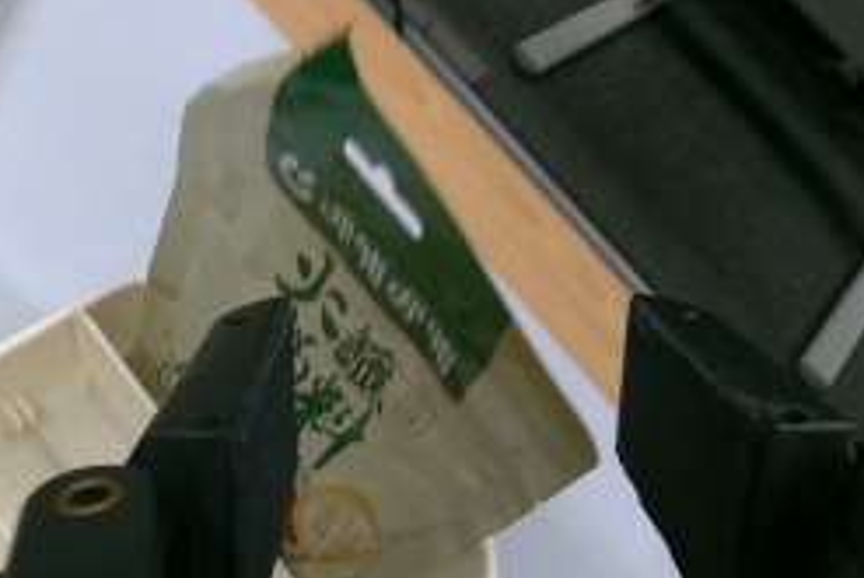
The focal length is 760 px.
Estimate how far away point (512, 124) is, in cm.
137.3
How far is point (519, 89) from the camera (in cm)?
141.6
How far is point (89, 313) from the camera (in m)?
0.236
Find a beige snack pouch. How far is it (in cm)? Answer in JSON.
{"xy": [442, 439], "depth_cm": 18.0}
